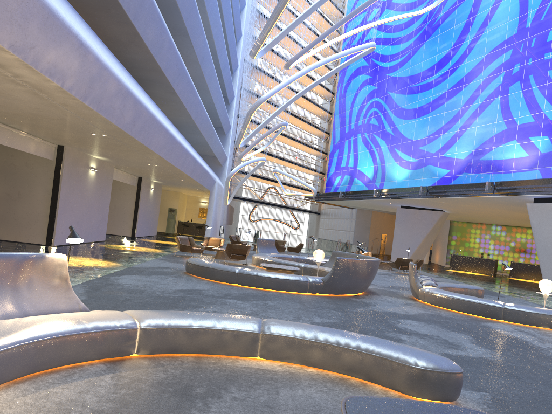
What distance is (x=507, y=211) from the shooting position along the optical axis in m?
28.2

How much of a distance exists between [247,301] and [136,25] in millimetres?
7321

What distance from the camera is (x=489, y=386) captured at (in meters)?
5.53

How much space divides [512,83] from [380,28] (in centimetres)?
1569

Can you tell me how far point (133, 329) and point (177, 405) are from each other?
1.25m

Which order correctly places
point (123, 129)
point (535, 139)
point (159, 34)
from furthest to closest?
point (535, 139) → point (159, 34) → point (123, 129)

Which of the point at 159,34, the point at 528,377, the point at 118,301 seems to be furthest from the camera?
the point at 159,34

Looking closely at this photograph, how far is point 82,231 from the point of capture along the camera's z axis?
1862 centimetres

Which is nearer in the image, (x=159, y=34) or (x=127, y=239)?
(x=159, y=34)

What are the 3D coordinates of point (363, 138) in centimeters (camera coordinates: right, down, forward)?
(674, -654, 3698)

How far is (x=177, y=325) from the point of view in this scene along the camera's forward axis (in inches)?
204

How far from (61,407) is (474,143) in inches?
1006

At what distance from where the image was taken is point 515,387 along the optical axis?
5609mm

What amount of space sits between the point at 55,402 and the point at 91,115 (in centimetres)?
781

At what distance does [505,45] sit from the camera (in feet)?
79.0

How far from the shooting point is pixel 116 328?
479 cm

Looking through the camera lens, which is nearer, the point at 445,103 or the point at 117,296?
the point at 117,296

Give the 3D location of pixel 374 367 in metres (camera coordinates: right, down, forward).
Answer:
(1.02, 1.50, 4.96)

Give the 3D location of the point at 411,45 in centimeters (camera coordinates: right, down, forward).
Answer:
(911, -1199, 3211)

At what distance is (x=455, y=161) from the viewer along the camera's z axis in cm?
2663

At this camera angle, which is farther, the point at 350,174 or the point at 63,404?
the point at 350,174

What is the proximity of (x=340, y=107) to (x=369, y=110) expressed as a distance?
17.3 ft

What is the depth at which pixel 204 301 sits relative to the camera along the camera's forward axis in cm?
898
